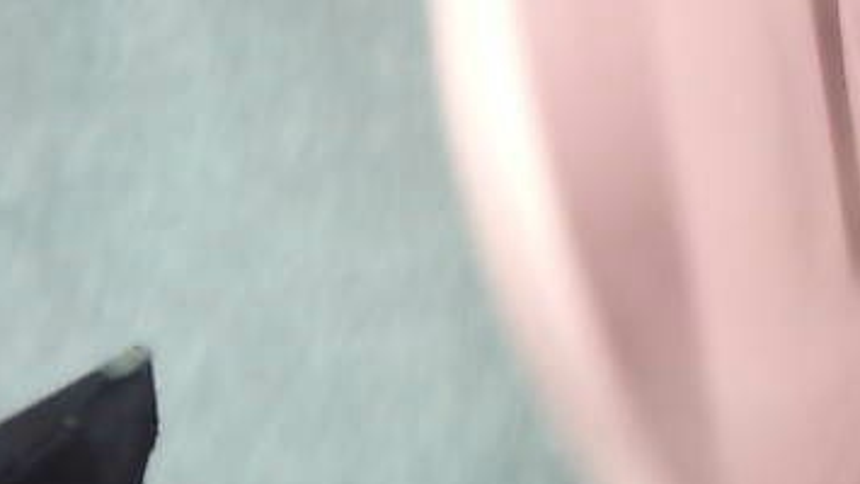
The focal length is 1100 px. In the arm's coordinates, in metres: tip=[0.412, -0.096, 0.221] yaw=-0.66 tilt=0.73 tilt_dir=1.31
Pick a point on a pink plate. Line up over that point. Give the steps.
Pink plate: pixel (686, 10)
Going straight down, the gripper lands at: (755, 412)
Gap right in the image ≈ -0.009 m
Gap up in the image ≈ 0.084 m
Image right, in the arm's axes = (cos(yaw), sin(yaw)) = (cos(-0.66), sin(-0.66)) = (0.790, -0.613)
Image up, in the arm's axes = (-sin(yaw), cos(yaw)) = (0.613, 0.790)
Move = gap right × image right + gap up × image up = -0.009 × (0.790, -0.613) + 0.084 × (0.613, 0.790) = (0.044, 0.072) m
New position = tip + move = (0.412, -0.096) + (0.044, 0.072) = (0.456, -0.024) m
Length of the move = √(0.044² + 0.072²) = 0.084 m
Lined up before the move (within 0.02 m)? 0.084 ≥ 0.02, so no
